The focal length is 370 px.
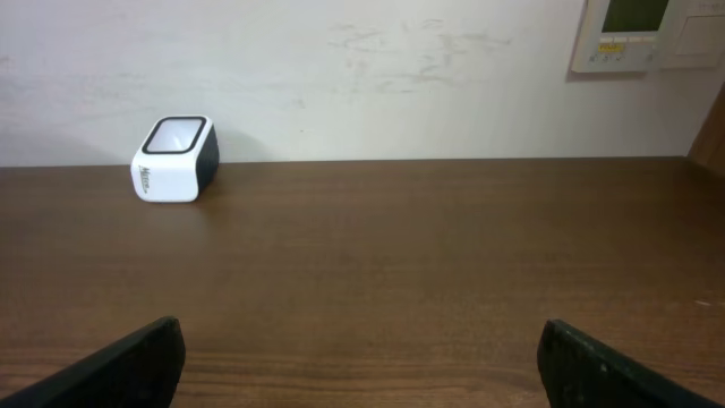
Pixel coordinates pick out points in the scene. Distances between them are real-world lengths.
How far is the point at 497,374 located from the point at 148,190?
1.561 feet

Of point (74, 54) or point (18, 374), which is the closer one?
point (18, 374)

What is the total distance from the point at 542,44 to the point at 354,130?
31.3 cm

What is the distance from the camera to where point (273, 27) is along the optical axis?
1.745 ft

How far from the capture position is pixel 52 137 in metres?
0.610

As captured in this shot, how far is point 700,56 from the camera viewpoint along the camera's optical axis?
55.8cm

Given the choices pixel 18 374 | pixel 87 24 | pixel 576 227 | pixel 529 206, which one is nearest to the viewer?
pixel 18 374

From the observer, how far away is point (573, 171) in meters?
0.582

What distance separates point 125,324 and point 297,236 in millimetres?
188

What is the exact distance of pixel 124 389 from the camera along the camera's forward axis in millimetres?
72

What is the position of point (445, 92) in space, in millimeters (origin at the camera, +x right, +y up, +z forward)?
(137, 175, 581)

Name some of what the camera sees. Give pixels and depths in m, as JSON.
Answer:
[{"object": "wall panel", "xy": [634, 27], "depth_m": 0.537}]

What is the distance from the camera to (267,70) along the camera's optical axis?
561 millimetres

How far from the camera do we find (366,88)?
0.576 meters

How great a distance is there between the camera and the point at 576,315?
1.058ft

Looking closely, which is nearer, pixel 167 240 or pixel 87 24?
pixel 167 240

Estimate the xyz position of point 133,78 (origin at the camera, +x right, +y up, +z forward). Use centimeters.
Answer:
(-35.0, 19.2, 56.5)

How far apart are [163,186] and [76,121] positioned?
0.248 meters
